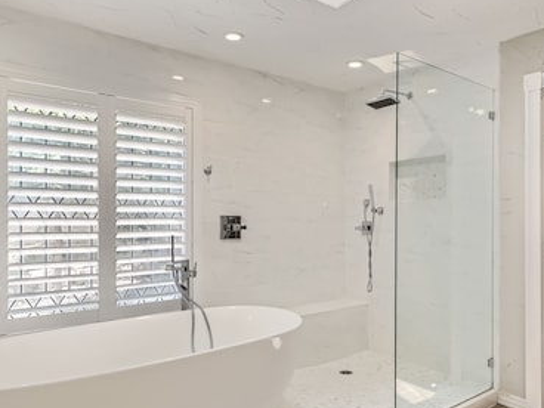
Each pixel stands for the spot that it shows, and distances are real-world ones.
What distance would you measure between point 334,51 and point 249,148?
39.3 inches

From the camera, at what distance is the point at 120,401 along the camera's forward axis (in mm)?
1785

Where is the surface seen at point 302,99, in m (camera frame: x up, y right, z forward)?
(0.92, 0.28, 3.85)

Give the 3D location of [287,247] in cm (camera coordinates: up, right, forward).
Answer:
(-38, 15, 371)

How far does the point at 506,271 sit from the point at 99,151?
2791mm

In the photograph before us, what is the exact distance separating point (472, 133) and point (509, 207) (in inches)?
22.1

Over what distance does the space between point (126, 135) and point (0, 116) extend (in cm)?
68

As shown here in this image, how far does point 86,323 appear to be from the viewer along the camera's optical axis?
9.15ft

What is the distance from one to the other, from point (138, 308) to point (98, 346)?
43 centimetres

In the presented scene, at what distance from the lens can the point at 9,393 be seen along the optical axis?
160 cm

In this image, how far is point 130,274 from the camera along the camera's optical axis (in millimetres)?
2921

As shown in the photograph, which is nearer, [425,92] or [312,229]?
[425,92]

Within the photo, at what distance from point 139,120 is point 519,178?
8.44 ft

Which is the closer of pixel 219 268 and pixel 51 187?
pixel 51 187

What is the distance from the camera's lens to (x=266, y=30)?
279cm

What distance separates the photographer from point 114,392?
1771 mm

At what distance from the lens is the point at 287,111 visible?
3756 millimetres

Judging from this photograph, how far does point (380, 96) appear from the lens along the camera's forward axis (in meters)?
3.68

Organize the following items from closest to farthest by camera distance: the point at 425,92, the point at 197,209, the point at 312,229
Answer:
1. the point at 425,92
2. the point at 197,209
3. the point at 312,229

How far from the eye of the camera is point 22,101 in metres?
2.65

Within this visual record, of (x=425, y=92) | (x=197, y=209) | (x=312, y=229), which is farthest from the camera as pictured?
(x=312, y=229)

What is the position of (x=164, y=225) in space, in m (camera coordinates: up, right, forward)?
(-0.16, -0.74, 3.08)

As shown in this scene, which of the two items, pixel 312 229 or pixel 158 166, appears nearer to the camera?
pixel 158 166
